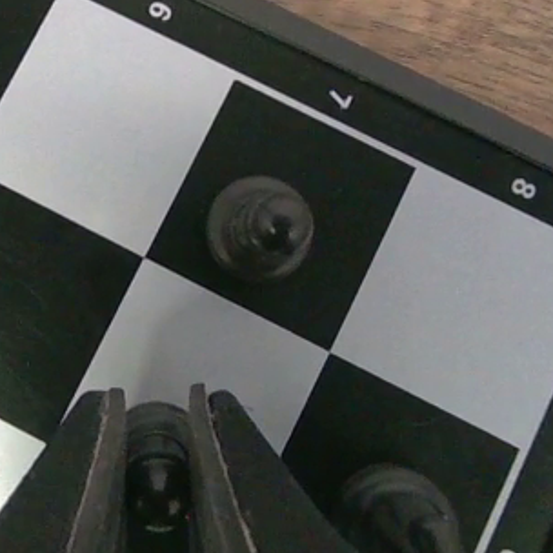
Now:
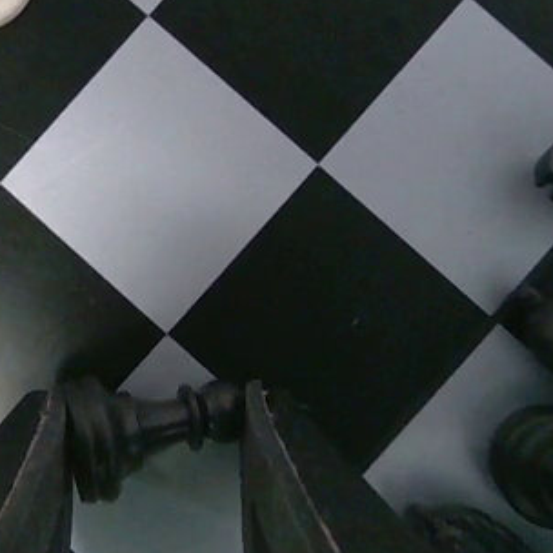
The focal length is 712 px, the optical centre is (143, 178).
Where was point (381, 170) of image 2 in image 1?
out of view
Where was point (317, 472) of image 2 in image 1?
on the gripper
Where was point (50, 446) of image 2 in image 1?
on the gripper
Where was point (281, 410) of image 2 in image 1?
on the gripper
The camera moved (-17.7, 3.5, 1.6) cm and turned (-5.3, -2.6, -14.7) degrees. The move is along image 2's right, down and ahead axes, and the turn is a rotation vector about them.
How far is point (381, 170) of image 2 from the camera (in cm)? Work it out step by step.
In image 1: out of view, so can't triangulate
Estimated depth ≈ 9.8 cm
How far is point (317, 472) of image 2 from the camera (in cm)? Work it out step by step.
In image 1: it moves with the camera, so can't triangulate
Estimated depth ≈ 6.9 cm
